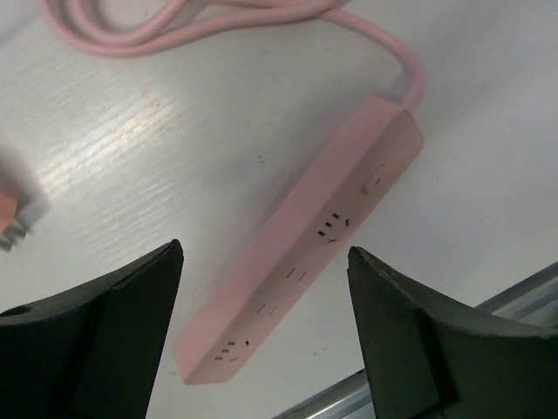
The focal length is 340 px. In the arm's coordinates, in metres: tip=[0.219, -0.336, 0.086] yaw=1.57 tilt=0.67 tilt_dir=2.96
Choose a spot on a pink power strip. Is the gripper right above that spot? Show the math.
Pink power strip: pixel (370, 152)
Spot straight below the gripper: (253, 213)
Offset right in the picture ≈ 0.060 m
Offset up in the picture ≈ 0.041 m
Picture right, in the arm's axes = (cos(yaw), sin(yaw)) = (cos(1.57), sin(1.57)) = (0.001, 1.000)
Picture up, in the arm's axes = (-sin(yaw), cos(yaw)) = (-1.000, 0.001)
Move = offset right × picture right + offset up × picture up = 0.060 × (0.001, 1.000) + 0.041 × (-1.000, 0.001) = (-0.041, 0.060) m
Goal = tip + move = (0.219, -0.336) + (-0.041, 0.060) = (0.178, -0.276) m
Length of the move = √((-0.041)² + 0.060²) = 0.073 m
Lined up (within 0.02 m)? 0.073 ≥ 0.02, so no
